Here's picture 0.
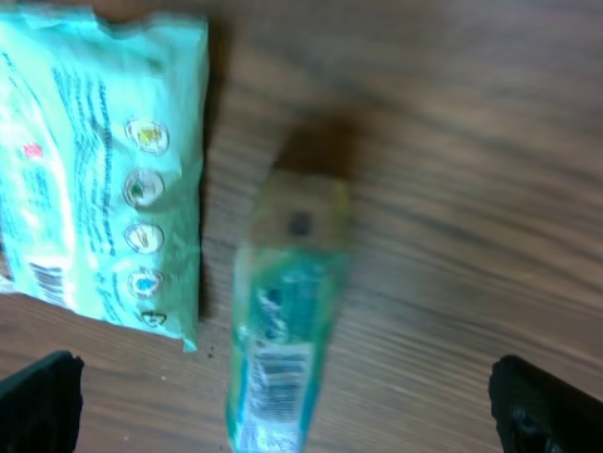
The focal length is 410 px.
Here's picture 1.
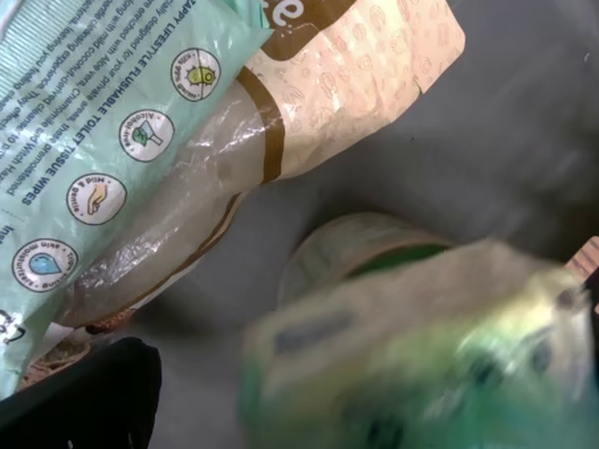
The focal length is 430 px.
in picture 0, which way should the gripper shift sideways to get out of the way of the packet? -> right
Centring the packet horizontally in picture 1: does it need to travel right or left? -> right
